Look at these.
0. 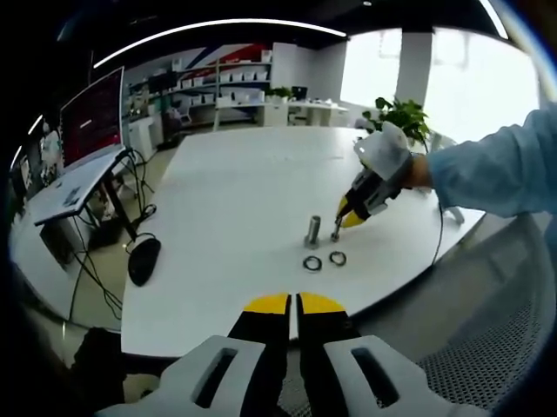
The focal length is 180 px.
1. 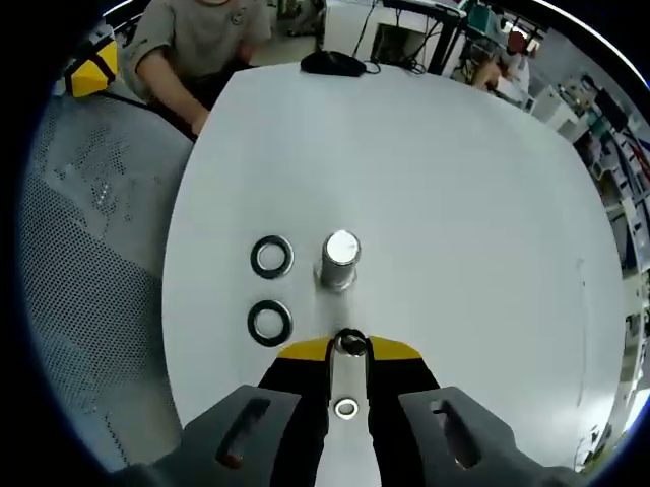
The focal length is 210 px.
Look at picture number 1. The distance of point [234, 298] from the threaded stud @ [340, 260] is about 0.10 m.
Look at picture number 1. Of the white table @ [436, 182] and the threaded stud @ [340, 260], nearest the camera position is the threaded stud.
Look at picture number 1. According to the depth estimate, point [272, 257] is 0.16 m from the camera.
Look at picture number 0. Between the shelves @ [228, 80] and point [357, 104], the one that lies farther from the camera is the shelves @ [228, 80].
